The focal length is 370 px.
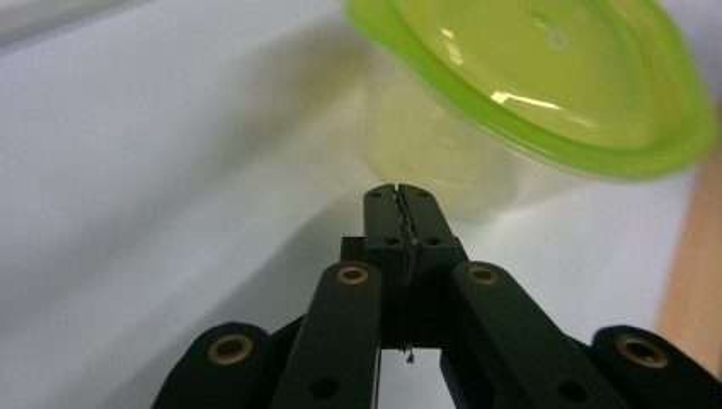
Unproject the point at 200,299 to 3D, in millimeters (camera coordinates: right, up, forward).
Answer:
(-45, -26, 103)

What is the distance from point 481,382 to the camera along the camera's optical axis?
0.065 m

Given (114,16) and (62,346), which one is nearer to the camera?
(62,346)

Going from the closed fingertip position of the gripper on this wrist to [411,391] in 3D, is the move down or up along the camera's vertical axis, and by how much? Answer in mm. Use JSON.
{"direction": "down", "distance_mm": 47}

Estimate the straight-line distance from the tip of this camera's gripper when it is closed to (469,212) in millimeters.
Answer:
36

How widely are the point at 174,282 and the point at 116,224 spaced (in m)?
0.024

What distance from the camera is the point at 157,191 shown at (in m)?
0.113

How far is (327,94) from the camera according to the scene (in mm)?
148

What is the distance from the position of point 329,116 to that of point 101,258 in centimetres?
8.8

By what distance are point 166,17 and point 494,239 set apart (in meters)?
0.150

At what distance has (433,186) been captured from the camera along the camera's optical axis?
0.135 meters

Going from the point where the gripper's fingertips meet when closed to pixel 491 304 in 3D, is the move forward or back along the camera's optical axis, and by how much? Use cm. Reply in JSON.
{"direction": "back", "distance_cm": 5.0}

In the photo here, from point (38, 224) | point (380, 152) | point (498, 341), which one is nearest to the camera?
point (498, 341)

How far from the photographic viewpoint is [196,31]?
0.472ft

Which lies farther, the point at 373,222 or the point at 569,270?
the point at 569,270

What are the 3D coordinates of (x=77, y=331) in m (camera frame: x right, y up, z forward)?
(-0.072, -0.032, 0.092)

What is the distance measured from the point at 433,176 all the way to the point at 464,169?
1.6cm

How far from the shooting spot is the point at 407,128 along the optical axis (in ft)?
0.482

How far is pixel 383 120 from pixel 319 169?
0.113 feet

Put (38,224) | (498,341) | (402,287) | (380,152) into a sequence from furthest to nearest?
(380,152)
(38,224)
(402,287)
(498,341)

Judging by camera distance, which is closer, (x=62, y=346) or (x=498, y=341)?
(x=498, y=341)

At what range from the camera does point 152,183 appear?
0.114 metres

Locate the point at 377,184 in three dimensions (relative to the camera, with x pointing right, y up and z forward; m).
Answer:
(0.006, 0.007, 0.133)

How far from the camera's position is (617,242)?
0.154 m

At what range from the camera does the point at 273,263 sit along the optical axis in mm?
113

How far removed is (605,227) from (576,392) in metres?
0.134

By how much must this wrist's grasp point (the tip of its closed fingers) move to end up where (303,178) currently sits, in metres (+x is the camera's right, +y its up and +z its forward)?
(-0.029, 0.017, 0.015)
